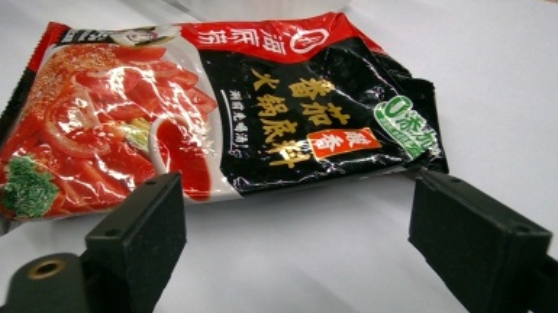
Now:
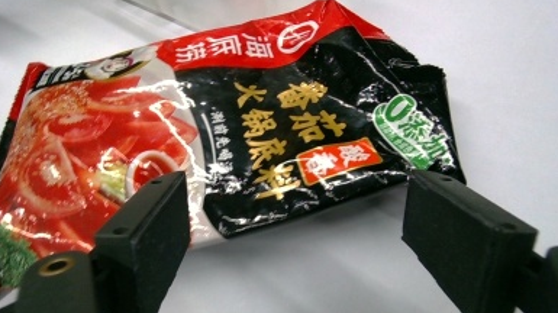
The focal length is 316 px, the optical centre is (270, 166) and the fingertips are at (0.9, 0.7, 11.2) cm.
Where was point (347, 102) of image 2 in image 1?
[352, 97]
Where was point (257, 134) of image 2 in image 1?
[270, 114]
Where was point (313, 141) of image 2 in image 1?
[322, 125]
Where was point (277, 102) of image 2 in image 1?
[289, 91]
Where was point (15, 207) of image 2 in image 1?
[40, 143]
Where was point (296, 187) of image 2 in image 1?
[306, 159]
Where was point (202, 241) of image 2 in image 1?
[218, 195]
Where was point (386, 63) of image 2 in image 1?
[386, 71]
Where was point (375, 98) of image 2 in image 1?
[377, 97]
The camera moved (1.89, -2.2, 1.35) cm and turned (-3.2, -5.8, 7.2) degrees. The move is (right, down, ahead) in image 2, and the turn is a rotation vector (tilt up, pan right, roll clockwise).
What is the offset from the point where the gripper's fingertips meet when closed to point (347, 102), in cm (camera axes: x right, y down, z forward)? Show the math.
Same point in image 1: (352, 97)
Lens distortion: small
Corrected for the turn = (352, 97) rotated by (3.2, 5.8, -7.2) degrees = (378, 64)
Disparity in y = 64 - 102 = -38 px
Pixels from centre = 64 - 166 = -102 px
Depth = (focal length * move down - pixels from centre * move ahead) / disparity = (316 * (-2.2) - (-102) * 1.35) / (-38) = (-695.2 - (-137.7)) / (-38) = -557.5 / (-38) = 14.7 cm
Right of the camera = (x - centre x) * depth / focal length = (347 - 270) * 14.7 / 316 = 3.6 cm
Down from the camera = (y - centre y) * depth / focal length = (102 - 166) * 14.7 / 316 = -3.0 cm
Offset = (right, down, depth) - fingertips = (3.6, -3.0, 14.7) - (0.9, 0.7, 11.2) = (2.7, -3.7, 3.5) cm
If I closed now, would that point be between the fingertips? no
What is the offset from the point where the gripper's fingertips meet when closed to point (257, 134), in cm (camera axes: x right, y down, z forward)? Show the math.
Same point in image 1: (270, 114)
Lens distortion: small
Corrected for the turn = (270, 114) rotated by (3.2, 5.8, -7.2) degrees = (294, 94)
Disparity in y = 94 - 134 = -40 px
Pixels from centre = 94 - 166 = -72 px
Depth = (focal length * move down - pixels from centre * move ahead) / disparity = (316 * (-2.2) - (-72) * 1.35) / (-40) = (-695.2 - (-97.2)) / (-40) = -598 / (-40) = 14.9 cm
Right of the camera = (x - centre x) * depth / focal length = (257 - 270) * 14.9 / 316 = -0.6 cm
Down from the camera = (y - centre y) * depth / focal length = (134 - 166) * 14.9 / 316 = -1.5 cm
Offset = (right, down, depth) - fingertips = (-0.6, -1.5, 14.9) - (0.9, 0.7, 11.2) = (-1.5, -2.2, 3.7) cm
If I closed now, would that point be between the fingertips? no
